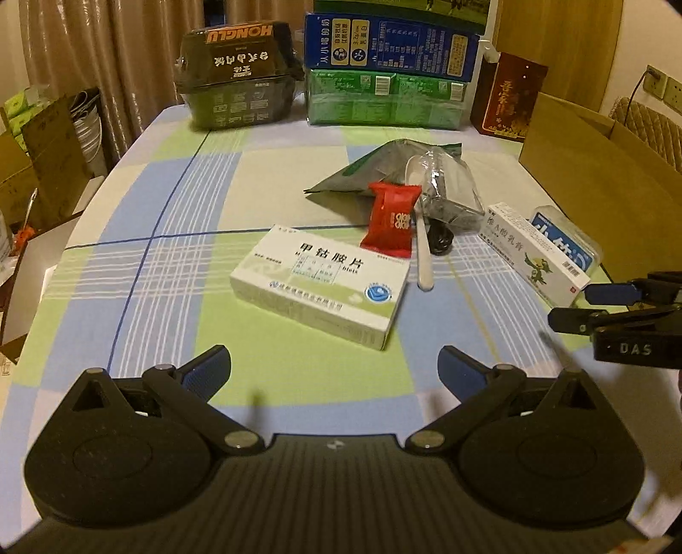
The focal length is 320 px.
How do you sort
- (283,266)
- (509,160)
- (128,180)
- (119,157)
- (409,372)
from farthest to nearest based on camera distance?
(119,157) → (509,160) → (128,180) → (283,266) → (409,372)

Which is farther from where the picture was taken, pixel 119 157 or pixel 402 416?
pixel 119 157

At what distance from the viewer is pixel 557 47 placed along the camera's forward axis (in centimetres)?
51.5

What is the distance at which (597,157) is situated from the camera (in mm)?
260

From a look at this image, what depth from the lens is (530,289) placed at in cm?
25.5

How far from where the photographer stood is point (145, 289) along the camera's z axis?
238mm

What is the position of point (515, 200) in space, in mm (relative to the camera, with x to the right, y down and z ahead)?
(230, -90, 353)

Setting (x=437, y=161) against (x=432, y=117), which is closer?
(x=437, y=161)

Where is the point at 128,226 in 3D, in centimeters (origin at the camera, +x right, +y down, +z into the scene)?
(-22.7, -4.9, 29.3)

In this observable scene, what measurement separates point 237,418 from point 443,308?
0.560 ft

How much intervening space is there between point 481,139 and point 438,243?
0.322m

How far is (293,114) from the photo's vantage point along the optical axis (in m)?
0.498

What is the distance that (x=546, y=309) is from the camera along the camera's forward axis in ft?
0.785

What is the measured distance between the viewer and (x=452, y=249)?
0.287 metres

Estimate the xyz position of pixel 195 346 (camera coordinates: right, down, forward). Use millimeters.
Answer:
(-100, 54, 207)

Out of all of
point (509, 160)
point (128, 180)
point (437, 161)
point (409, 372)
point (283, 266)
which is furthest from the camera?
point (509, 160)

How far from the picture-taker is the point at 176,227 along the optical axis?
29.3cm

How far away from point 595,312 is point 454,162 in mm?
197

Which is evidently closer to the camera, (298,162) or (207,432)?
(207,432)

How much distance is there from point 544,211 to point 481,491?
292 millimetres

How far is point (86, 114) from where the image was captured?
868 millimetres

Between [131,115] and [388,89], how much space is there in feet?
4.350

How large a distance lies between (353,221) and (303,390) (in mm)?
173
